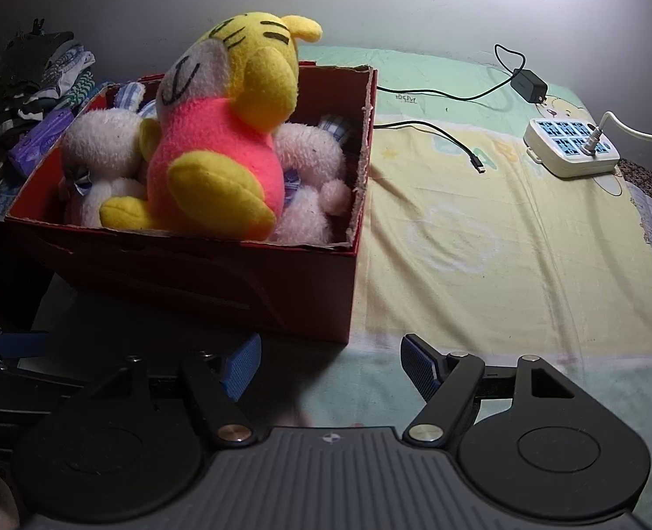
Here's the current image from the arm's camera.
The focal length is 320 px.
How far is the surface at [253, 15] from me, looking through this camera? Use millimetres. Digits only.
160
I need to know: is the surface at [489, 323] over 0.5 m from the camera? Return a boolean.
false
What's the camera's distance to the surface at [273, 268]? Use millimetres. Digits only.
160
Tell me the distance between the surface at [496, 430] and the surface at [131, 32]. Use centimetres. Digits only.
90.6
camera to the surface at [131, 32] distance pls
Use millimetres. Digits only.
525
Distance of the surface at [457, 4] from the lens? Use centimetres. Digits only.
41.7
